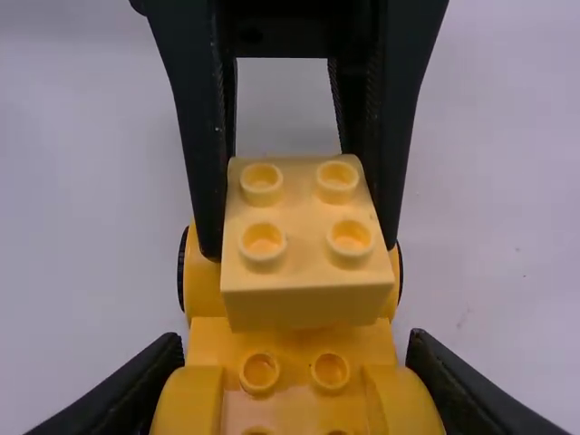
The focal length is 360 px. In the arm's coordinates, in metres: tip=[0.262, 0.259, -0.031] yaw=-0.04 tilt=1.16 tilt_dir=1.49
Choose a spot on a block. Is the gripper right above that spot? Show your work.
Block: at (306, 265)
Spot straight below the gripper: (293, 352)
Offset right in the image ≈ 0.000 m
Offset up in the image ≈ 0.003 m
Image right, in the arm's axes = (cos(yaw), sin(yaw)) = (cos(-0.04), sin(-0.04)) = (0.999, -0.040)
Image up, in the arm's axes = (-sin(yaw), cos(yaw)) = (0.040, 0.999)
Move = offset right × image right + offset up × image up = 0.000 × (0.999, -0.040) + 0.003 × (0.040, 0.999) = (0.000, 0.003) m
Goal = tip + move = (0.262, 0.259) + (0.000, 0.003) = (0.262, 0.262) m
Length of the move = √(0.000² + 0.003²) = 0.003 m
Lined up (within 0.02 m)? 0.003 < 0.02, so yes
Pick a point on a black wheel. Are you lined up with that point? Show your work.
Black wheel: at (184, 237)
Spot straight below the gripper: (293, 352)
Offset right in the image ≈ -0.031 m
Offset up in the image ≈ 0.024 m
Image right, in the arm's axes = (cos(yaw), sin(yaw)) = (cos(-0.04), sin(-0.04)) = (0.999, -0.040)
Image up, in the arm's axes = (-sin(yaw), cos(yaw)) = (0.040, 0.999)
Move = offset right × image right + offset up × image up = -0.031 × (0.999, -0.040) + 0.024 × (0.040, 0.999) = (-0.030, 0.025) m
Goal = tip + move = (0.262, 0.259) + (-0.030, 0.025) = (0.232, 0.284) m
Length of the move = √((-0.030)² + 0.025²) = 0.039 m
Lined up (within 0.02 m)? 0.039 ≥ 0.02, so no
